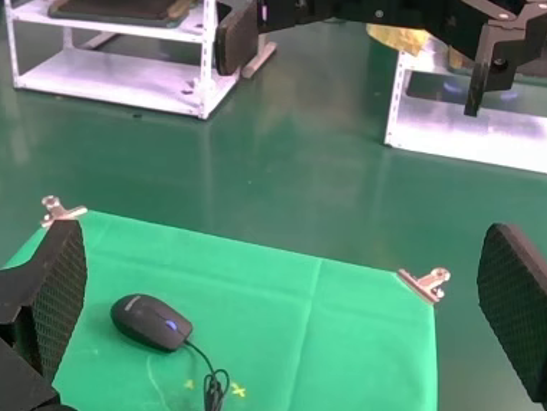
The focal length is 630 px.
Between pixel (35, 305) and pixel (309, 331), the object deeper in the scene is pixel (309, 331).
The distance from pixel (340, 303) to the small black oval mouse @ (150, 322) is 0.251 m.
The depth of the small black oval mouse @ (150, 322) is 0.732 m.
Relative to the camera, pixel (340, 303) sits at a depth of 0.824 m.
Pixel (351, 394) is at a depth of 0.708 m.
In the real scene, pixel (309, 331) and pixel (35, 305) are separated by 0.683 m, point to point.
The straight-line distance between pixel (537, 299) and pixel (351, 394) is 0.610 m.
